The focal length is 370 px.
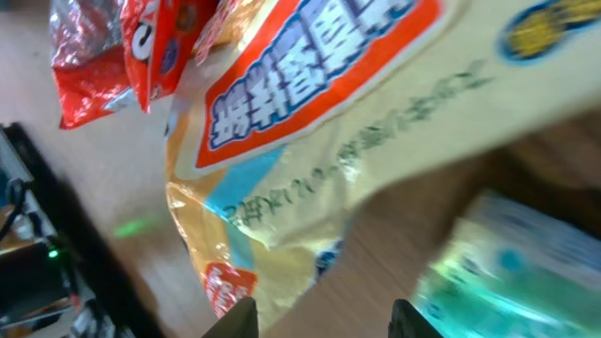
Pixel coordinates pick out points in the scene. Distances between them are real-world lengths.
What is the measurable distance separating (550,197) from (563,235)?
15 millimetres

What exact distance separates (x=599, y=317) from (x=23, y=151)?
55.4 centimetres

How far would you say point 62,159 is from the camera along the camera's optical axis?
1.340 ft

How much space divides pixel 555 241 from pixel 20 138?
1.836 feet

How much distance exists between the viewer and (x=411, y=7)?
0.286 feet

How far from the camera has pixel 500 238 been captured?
0.109 m

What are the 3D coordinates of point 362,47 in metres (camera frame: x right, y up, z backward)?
(0.016, 0.032, -0.097)

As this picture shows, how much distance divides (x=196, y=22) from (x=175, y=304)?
0.785 ft

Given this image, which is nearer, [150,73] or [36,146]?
[150,73]

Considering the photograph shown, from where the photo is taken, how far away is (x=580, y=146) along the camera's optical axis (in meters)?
0.105

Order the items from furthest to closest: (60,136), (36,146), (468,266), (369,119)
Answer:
(36,146) > (60,136) > (468,266) > (369,119)

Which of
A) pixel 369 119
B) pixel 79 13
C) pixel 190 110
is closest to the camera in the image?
pixel 369 119

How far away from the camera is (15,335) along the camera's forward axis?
1263 millimetres

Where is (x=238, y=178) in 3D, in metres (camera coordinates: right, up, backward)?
(-0.018, -0.003, -0.113)

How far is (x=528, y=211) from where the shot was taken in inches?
4.46

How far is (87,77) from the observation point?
0.680ft

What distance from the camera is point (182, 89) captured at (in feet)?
0.506

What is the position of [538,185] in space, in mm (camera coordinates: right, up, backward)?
(77, -5, -115)

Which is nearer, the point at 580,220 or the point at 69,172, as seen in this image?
the point at 580,220

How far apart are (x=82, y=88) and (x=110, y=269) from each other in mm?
243

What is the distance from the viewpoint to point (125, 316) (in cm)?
35.8

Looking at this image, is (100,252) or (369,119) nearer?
(369,119)

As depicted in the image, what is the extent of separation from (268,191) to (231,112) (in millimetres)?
35
